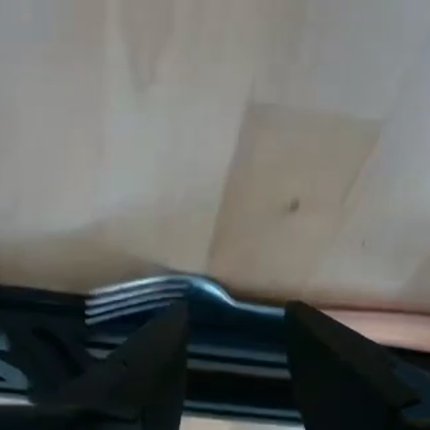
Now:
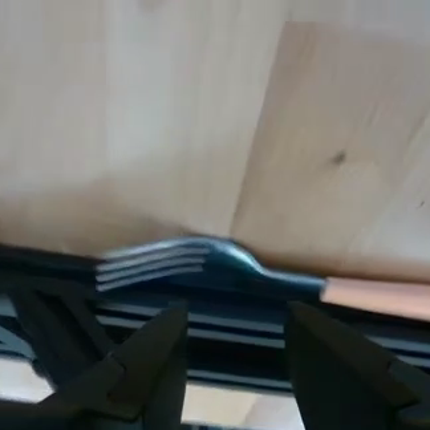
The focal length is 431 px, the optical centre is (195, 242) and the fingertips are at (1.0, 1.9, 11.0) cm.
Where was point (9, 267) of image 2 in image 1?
[4, 304]
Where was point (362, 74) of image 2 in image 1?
[307, 141]
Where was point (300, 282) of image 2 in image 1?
[266, 312]
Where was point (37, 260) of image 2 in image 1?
[31, 297]
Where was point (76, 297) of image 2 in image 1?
[67, 331]
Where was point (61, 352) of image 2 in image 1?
[54, 381]
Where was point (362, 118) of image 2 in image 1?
[310, 174]
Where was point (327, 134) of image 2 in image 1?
[281, 188]
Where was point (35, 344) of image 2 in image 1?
[28, 373]
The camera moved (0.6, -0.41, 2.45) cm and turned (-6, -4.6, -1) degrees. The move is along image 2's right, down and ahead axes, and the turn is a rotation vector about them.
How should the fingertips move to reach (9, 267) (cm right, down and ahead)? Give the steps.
In image 1: (4, 304)
Lens distortion: small
Without the rotation = (4, 304) rotated by (6, 4.6, 1) degrees = (45, 254)
Shift in x = 45 - 9 = 36 px
Pixels from centre = 45 - 195 = -150 px
Depth = (focal length * move right - pixels from centre * move ahead) / shift = (431 * 0.6 - (-150) * 2.45) / 36 = (258.6 - (-367.5)) / 36 = 626.1 / 36 = 17.4 cm
Right of the camera = (x - centre x) * depth / focal length = (9 - 195) * 17.4 / 431 = -7.5 cm
Down from the camera = (y - centre y) * depth / focal length = (267 - 242) * 17.4 / 431 = 1.0 cm
Offset = (right, down, depth) - fingertips = (-7.5, 1.0, 17.4) - (1.0, 1.9, 11.0) = (-8.5, -0.9, 6.4) cm
Between the fingers? no
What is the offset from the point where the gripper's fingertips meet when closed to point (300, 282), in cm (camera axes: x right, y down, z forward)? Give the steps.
In image 1: (266, 312)
Lens distortion: small
Without the rotation = (266, 312) rotated by (6, 4.6, 1) degrees = (300, 269)
Shift in y = 269 - 282 = -13 px
Pixels from centre = 269 - 242 = 27 px
Depth = (focal length * move down - pixels from centre * move ahead) / shift = (431 * (-0.41) - 27 * 2.45) / (-13) = (-176.71 - 66.15) / (-13) = -242.86 / (-13) = 18.7 cm
Right of the camera = (x - centre x) * depth / focal length = (300 - 195) * 18.7 / 431 = 4.6 cm
Down from the camera = (y - centre y) * depth / focal length = (282 - 242) * 18.7 / 431 = 1.7 cm
Offset = (right, down, depth) - fingertips = (4.6, 1.7, 18.7) - (1.0, 1.9, 11.0) = (3.6, -0.2, 7.7) cm
Between the fingers? no
